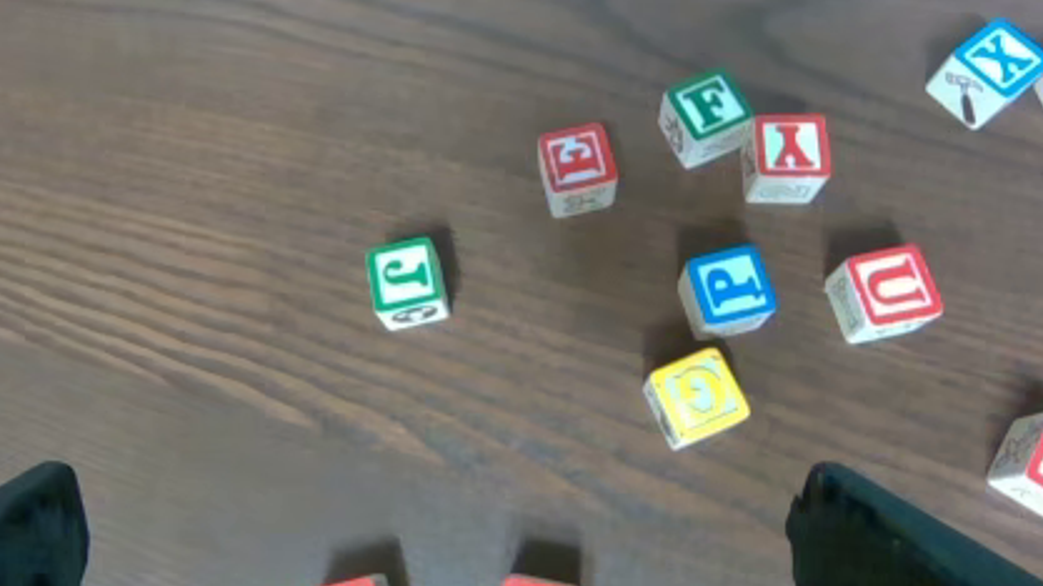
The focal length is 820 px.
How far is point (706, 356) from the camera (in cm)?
32.8
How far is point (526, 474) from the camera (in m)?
0.351
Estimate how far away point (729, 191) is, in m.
0.383
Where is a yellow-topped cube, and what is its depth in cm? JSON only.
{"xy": [694, 396], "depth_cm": 32.4}
